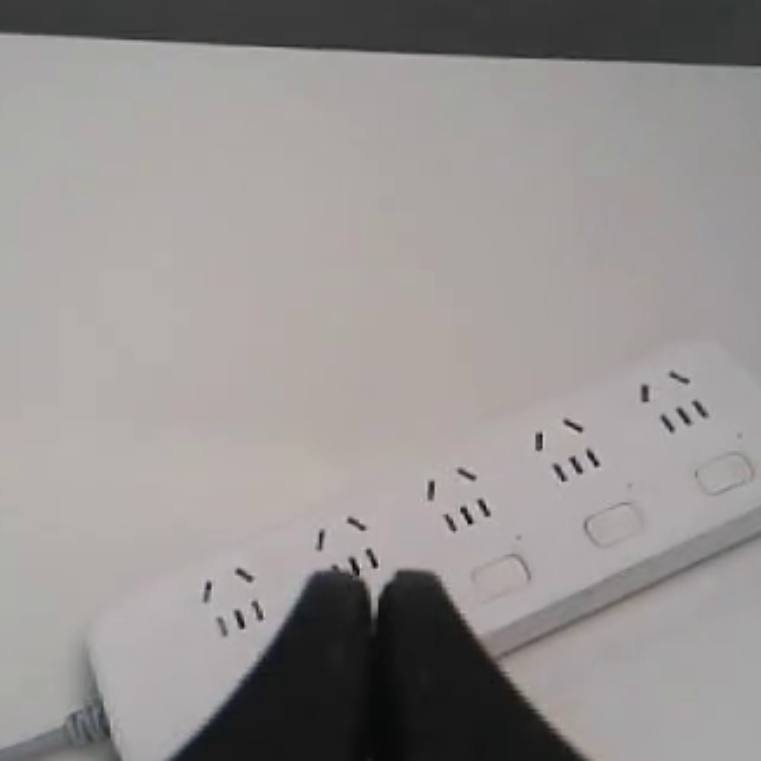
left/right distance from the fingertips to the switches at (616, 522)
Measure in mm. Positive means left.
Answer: -89
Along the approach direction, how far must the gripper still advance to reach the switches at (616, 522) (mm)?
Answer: 250
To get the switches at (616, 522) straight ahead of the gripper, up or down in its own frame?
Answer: down
